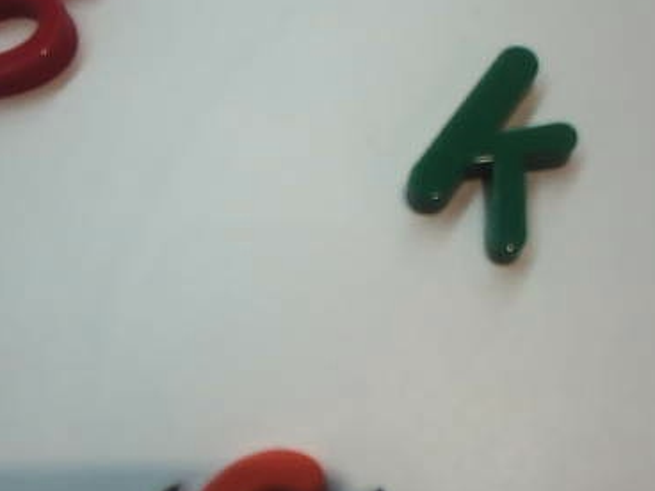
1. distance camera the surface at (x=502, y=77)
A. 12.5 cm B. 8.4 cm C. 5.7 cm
A.
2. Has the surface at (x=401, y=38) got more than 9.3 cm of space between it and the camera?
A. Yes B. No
A.
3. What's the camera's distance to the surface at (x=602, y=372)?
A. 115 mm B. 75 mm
A.
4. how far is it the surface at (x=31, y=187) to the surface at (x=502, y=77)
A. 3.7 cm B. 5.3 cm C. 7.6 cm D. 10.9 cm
C.
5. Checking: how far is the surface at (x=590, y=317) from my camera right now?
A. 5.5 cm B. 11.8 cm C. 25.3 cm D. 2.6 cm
B.
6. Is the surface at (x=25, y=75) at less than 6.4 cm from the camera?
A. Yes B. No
B.
